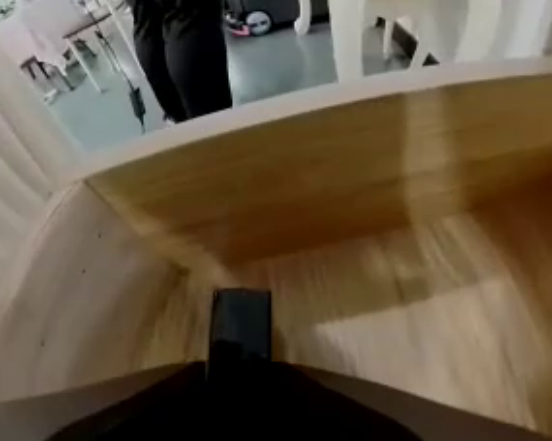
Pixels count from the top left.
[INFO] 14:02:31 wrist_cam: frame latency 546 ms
<question>What's the range from the camera to the spot at pixel x=345, y=10? In inches, please. Round it. Leave out the unit.</question>
<answer>22</answer>
<question>what depth is the spot at pixel x=260, y=176 at
In inches, please. Round it. Leave out the unit.</question>
<answer>5</answer>
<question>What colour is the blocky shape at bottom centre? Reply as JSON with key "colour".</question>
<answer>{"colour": "black"}</answer>
<question>How far is the open wooden drawer at x=403, y=188 located from the spot at pixel x=254, y=117? In inches, please. Round it. Leave out the unit.</question>
<answer>3</answer>
<question>I need to know which of the spot at pixel x=254, y=117 and the open wooden drawer at x=403, y=188 is farther from the camera.</question>
<answer>open wooden drawer at x=403, y=188</answer>
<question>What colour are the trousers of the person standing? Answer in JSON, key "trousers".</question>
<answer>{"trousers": "black"}</answer>
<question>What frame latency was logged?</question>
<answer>The logged frame latency was 546 ms.</answer>
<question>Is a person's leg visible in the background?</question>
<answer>Yes, someone's legs can be seen in the background.</answer>
